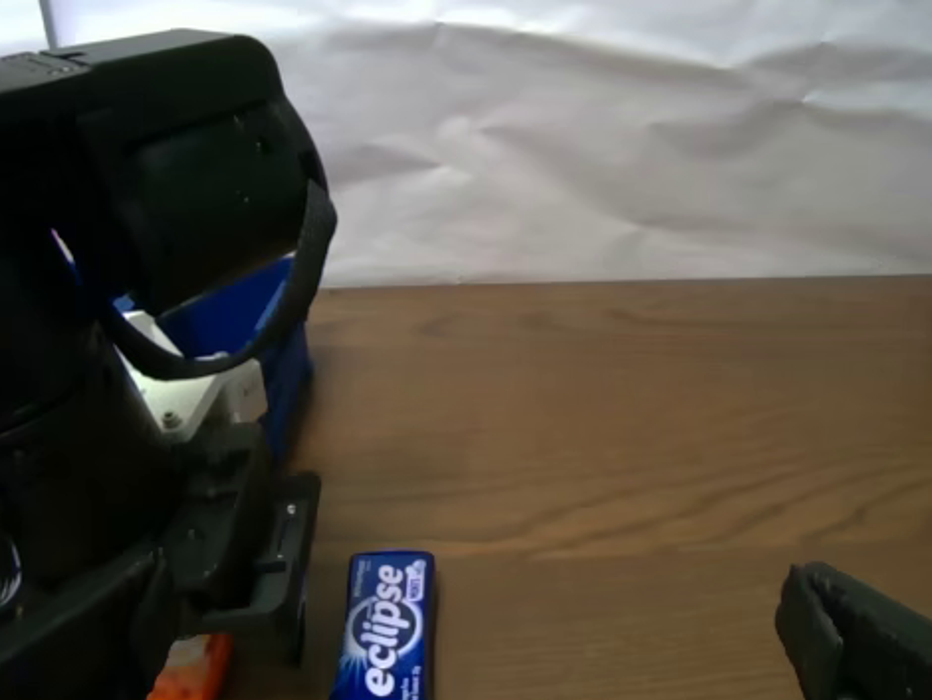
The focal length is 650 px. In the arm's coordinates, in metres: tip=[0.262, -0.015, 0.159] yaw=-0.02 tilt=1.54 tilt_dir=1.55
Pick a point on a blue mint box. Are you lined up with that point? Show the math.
Blue mint box: at (383, 683)
Where the gripper would land if it went straight down: below the image
Gap right in the image ≈ -0.041 m
Gap up in the image ≈ 0.078 m
Image right, in the arm's axes = (cos(yaw), sin(yaw)) = (cos(-0.02), sin(-0.02)) = (1.000, -0.020)
Image up, in the arm's axes = (-sin(yaw), cos(yaw)) = (0.020, 1.000)
Move = gap right * image right + gap up * image up = -0.041 * (1.000, -0.020) + 0.078 * (0.020, 1.000) = (-0.039, 0.079) m
Target = tip + move = (0.262, -0.015) + (-0.039, 0.079) = (0.223, 0.064) m
Length of the move = sqrt((-0.039)^2 + 0.079^2) = 0.088 m
Lined up (within 0.02 m)? 0.088 >= 0.02, so no
